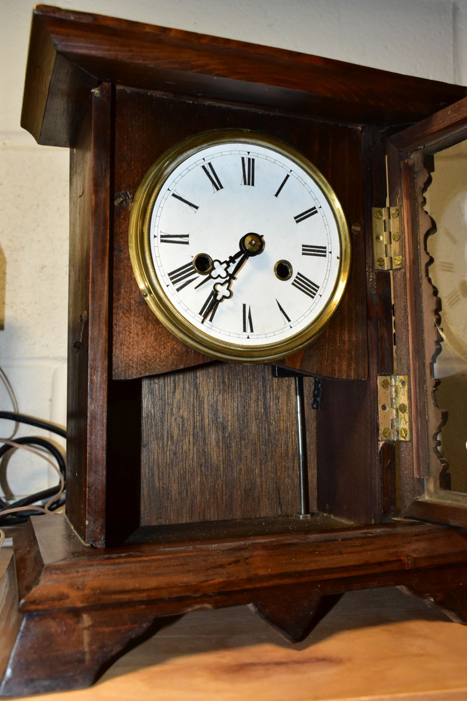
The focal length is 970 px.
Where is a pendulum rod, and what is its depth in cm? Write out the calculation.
Pixel: (301, 446)
Edge pixels: (298, 375), (304, 515)
Apparent span = sqrt((304 - 298)**2 + (515 - 375)**2) = 140 px
Real span ~ 10.2 cm
Depth = focal length * real span / apparent span = 970 * 10.2 / 140 = 70.7 cm
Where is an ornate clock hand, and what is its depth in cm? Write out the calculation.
Pixel: (244, 252)
Edge pixels: (195, 289), (262, 237)
Apparent span = sqrt((262 - 195)**2 + (289 - 237)**2) = 85 px
Real span ~ 5.4 cm
Depth = focal length * real span / apparent span = 970 * 5.4 / 85 = 61.6 cm
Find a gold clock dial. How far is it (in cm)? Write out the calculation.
Pixel: (239, 245)
Edge pixels: (182, 142), (295, 350)
Apparent span = sqrt((295 - 182)**2 + (350 - 142)**2) = 237 px
Real span ~ 15.3 cm
Depth = focal length * real span / apparent span = 970 * 15.3 / 237 = 62.6 cm
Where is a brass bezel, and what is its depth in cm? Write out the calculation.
Pixel: (150, 272)
Edge pixels: (171, 148), (278, 358)
Apparent span = sqrt((278 - 171)**2 + (358 - 148)**2) = 236 px
Real span ~ 14.9 cm
Depth = focal length * real span / apparent span = 970 * 14.9 / 236 = 61.2 cm
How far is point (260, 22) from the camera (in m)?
0.906
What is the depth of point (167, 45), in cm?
58.3
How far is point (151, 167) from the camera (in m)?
0.611
